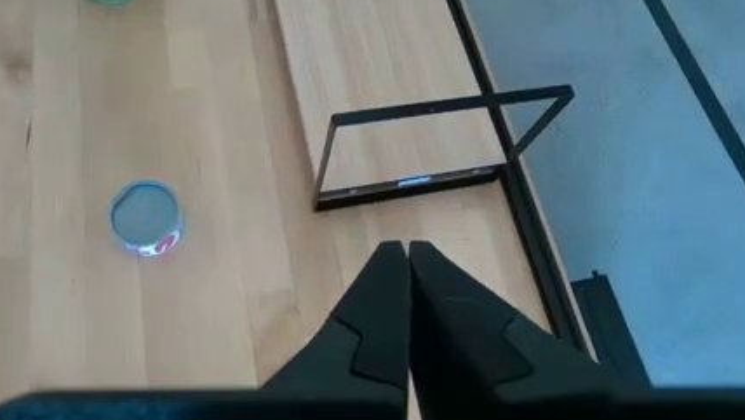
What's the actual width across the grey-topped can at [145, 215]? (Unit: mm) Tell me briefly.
Probably around 65 mm.

